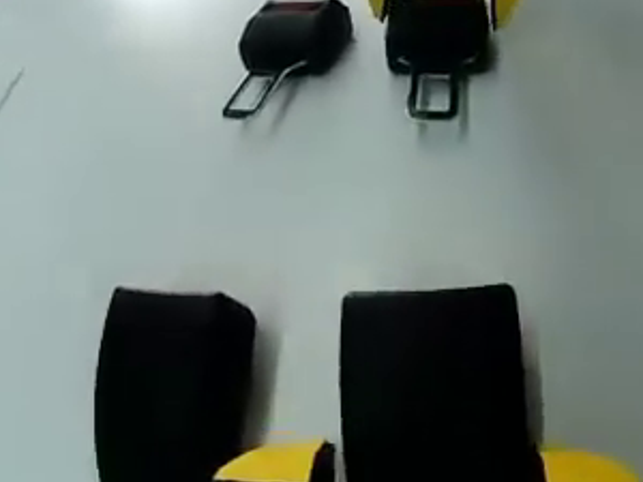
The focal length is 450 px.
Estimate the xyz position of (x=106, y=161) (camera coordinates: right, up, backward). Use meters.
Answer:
(-0.121, 0.042, -0.229)

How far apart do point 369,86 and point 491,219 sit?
91 mm

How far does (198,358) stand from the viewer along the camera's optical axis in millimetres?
129

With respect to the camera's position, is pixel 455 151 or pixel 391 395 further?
pixel 455 151

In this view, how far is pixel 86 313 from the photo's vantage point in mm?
182

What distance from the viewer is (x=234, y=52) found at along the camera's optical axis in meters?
0.25

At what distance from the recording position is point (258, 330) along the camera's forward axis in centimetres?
15.8

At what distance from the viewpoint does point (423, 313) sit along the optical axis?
0.369 feet

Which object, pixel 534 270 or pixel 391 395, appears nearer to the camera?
pixel 391 395

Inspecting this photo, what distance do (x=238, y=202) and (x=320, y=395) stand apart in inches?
3.44

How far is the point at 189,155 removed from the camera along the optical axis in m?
0.21

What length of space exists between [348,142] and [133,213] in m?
0.11

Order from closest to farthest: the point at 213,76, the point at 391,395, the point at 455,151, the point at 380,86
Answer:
the point at 391,395
the point at 455,151
the point at 380,86
the point at 213,76

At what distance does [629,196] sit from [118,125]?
0.861 feet

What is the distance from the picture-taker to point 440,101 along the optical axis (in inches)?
7.48

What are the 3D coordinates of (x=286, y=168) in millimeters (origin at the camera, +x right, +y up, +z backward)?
(-16, 31, -191)

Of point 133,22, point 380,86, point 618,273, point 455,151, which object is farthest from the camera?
point 133,22

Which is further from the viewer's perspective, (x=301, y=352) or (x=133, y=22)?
(x=133, y=22)

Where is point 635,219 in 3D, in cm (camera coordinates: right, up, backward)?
(11.6, 0.8, -14.0)

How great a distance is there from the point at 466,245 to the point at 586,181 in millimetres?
57

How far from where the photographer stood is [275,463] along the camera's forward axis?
9.6 centimetres

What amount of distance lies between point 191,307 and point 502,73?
16.8 centimetres

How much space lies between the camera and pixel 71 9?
1.313ft
